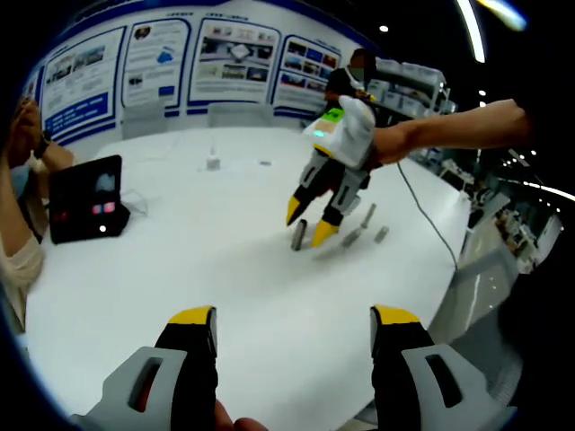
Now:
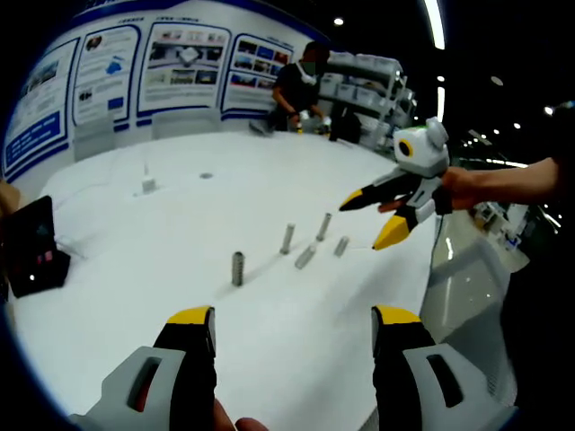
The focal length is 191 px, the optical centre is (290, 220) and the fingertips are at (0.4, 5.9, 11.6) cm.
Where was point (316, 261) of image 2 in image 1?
[359, 243]
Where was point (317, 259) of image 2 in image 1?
[360, 242]
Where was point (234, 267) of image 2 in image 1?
[297, 231]
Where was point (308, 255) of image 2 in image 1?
[353, 237]
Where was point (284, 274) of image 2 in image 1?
[332, 250]
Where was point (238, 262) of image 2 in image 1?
[302, 228]
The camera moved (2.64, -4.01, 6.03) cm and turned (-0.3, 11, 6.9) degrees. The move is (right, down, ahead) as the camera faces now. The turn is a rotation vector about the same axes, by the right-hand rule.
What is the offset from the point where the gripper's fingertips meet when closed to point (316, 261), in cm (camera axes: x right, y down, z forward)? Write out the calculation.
Same point in image 1: (359, 243)
Lens distortion: small
Corrected for the turn = (359, 243) rotated by (0.3, -11, -6.9) degrees = (322, 235)
Parallax in y = 235 - 261 = -26 px
Pixels from centre = 235 - 220 = 15 px
Depth = (focal length · move down - pixels from centre · move ahead) / parallax = (191 · (-4.01) - 15 · 6.03) / (-26) = (-765.91 - 90.45) / (-26) = -856.36 / (-26) = 32.9 cm
Right of the camera ≈ 4.6 cm
Down from the camera ≈ 7.2 cm
From the fingertips = (right, down, depth) - fingertips = (4.6, 7.2, 32.9) - (0.4, 5.9, 11.6) = (4.2, 1.3, 21.3) cm
Between the fingers? no
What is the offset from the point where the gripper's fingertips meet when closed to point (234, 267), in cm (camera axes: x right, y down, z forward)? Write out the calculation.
Same point in image 1: (297, 231)
Lens distortion: small
Corrected for the turn = (297, 231) rotated by (0.3, -11, -6.9) degrees = (261, 231)
Parallax in y = 231 - 267 = -36 px
Pixels from centre = 231 - 220 = 11 px
Depth = (focal length · move down - pixels from centre · move ahead) / parallax = (191 · (-4.01) - 11 · 6.03) / (-36) = (-765.91 - 66.33) / (-36) = -832.24 / (-36) = 23.1 cm
Right of the camera ≈ -7.2 cm
Down from the camera ≈ 6.0 cm
From the fingertips = (right, down, depth) - fingertips = (-7.2, 6.0, 23.1) - (0.4, 5.9, 11.6) = (-7.6, 0.1, 11.5) cm
Between the fingers? no
